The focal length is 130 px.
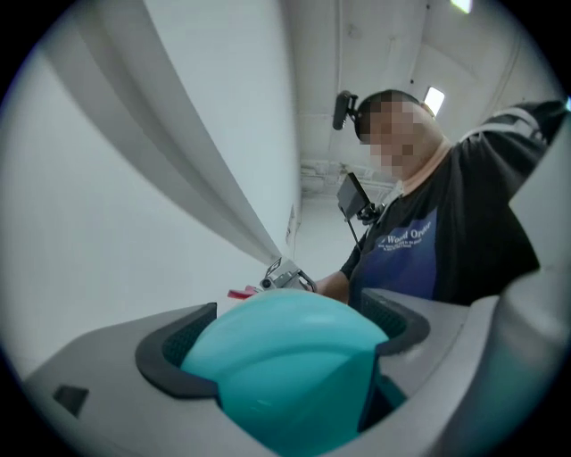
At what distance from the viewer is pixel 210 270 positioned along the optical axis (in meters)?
0.622

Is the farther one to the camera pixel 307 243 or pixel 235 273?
pixel 307 243

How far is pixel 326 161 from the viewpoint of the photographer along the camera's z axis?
2106 mm

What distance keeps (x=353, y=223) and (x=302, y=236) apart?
1145 mm

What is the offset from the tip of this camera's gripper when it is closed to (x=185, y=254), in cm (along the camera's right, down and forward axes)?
(-42.2, 5.7, 35.1)

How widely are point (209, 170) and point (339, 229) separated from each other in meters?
2.636

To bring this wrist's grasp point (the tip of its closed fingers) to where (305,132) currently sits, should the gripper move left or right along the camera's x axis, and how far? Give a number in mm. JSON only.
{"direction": "right", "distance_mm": 255}

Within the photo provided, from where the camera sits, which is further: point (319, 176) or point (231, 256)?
point (319, 176)

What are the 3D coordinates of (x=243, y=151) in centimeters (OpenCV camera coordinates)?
(-18.2, -30.9, 48.9)

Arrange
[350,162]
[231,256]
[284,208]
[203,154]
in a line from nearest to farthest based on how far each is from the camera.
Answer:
[203,154], [231,256], [284,208], [350,162]

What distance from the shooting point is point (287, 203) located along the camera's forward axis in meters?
1.566

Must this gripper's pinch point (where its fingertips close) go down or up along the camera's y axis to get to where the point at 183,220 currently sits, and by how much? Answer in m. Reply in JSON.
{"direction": "up", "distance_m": 0.079}

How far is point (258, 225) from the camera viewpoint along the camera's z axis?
0.867 metres

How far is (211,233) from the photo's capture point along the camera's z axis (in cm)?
62.1

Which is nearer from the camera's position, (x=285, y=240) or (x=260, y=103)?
(x=260, y=103)

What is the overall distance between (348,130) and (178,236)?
2.419m

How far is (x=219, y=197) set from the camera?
0.635 m

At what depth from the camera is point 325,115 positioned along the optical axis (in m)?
1.377

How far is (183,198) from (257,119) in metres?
0.498

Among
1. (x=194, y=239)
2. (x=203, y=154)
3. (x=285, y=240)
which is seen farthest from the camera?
(x=285, y=240)

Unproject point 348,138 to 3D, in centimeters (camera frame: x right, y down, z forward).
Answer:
(97.4, -143.4, 184.0)

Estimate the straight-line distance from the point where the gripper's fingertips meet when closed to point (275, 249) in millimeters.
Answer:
1311

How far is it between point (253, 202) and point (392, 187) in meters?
2.973

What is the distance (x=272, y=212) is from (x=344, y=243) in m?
2.028

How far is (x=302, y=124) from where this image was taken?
1.651 m

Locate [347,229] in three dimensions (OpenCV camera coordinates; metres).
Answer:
(1.240, 0.049, 2.674)

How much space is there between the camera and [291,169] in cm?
153.8
